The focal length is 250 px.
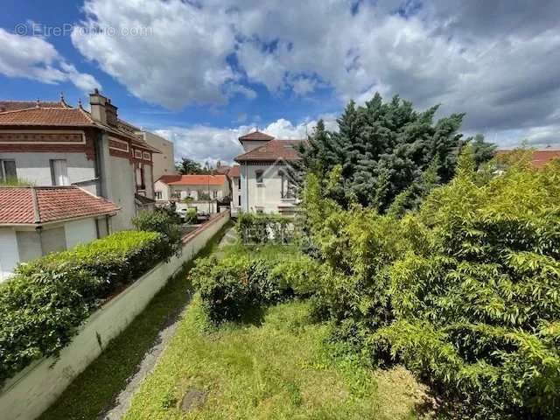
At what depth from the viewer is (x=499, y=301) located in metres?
2.87

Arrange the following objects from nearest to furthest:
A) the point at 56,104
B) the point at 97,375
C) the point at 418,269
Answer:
the point at 418,269, the point at 97,375, the point at 56,104

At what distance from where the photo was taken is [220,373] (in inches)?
197

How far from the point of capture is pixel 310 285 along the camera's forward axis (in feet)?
19.9

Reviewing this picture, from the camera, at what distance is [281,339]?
600 cm

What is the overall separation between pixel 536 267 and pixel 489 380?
153cm

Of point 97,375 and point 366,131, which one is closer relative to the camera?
point 97,375

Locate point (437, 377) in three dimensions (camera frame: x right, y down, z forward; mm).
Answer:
(2584, 2742, 4113)

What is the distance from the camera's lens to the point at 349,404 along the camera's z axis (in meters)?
4.26

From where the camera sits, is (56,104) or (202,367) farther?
(56,104)

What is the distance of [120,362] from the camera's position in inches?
209

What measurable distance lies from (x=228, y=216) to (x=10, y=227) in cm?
1827

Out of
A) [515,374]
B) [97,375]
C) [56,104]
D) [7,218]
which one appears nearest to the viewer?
[515,374]

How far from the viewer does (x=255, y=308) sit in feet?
24.2

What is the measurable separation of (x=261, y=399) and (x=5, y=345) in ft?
12.4

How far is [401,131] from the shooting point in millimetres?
9312

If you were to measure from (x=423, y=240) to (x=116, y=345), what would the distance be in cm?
691

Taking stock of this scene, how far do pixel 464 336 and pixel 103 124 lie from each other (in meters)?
17.3

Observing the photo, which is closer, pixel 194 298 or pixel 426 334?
pixel 426 334

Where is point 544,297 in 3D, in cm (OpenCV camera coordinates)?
(284, 93, 269)

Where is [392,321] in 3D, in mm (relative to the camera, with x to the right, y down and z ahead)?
(2137, 2120, 4777)

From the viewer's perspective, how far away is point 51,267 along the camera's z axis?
4660mm

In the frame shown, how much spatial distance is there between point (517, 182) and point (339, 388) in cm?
443
